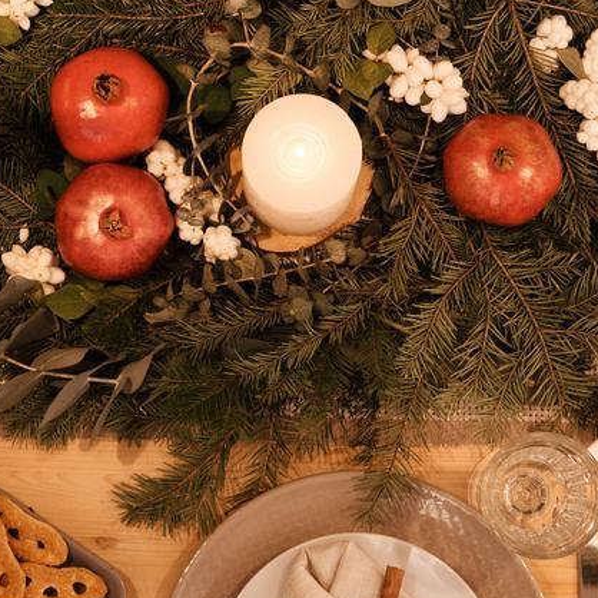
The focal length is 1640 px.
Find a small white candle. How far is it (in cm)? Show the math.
Location: (301, 163)
Opposite edges: (295, 233), (308, 95)
Span in pixels = √((308 - 295)² + (233 - 95)²) = 139 px
Physical span ≈ 8.7 cm
Distance = focal length × physical span / span in pixels = 1640 × 8.7 / 139 = 102.6 cm
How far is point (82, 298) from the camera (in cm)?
111.2
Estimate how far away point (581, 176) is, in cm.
116.3
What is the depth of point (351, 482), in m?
1.181
